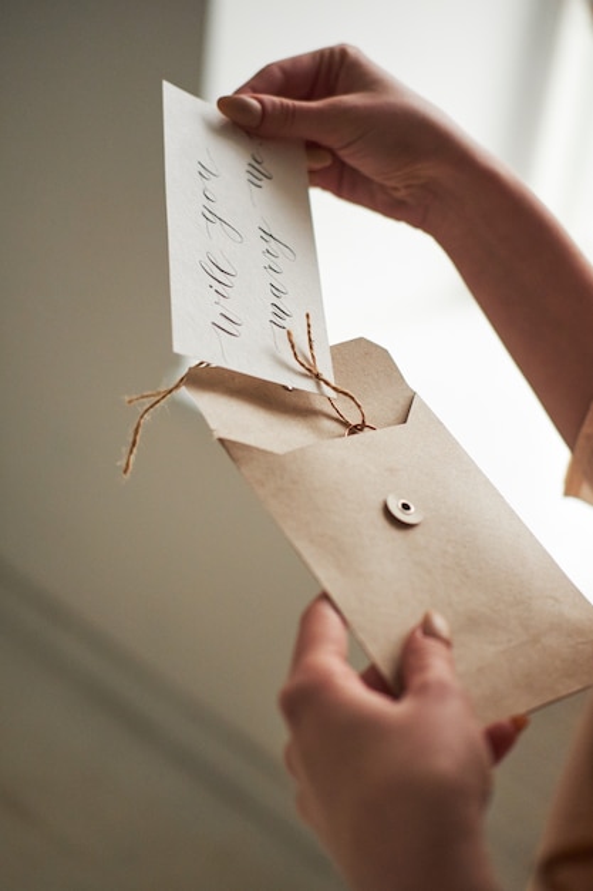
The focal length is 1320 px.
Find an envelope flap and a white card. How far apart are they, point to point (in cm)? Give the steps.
Envelope flap: at (300, 407), depth: about 64.1 cm
White card: at (241, 245), depth: about 64.8 cm
Gap in the image plane: about 8.5 cm
Depth gap = 64.8 - 64.1 = 0.7 cm
Distance = sqrt(gap in the image plane^2 + depth gap^2) = sqrt(8.5^2 + 0.7^2) = 8.5 cm
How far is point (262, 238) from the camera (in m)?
0.66
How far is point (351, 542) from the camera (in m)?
0.59
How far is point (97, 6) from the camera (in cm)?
91.6
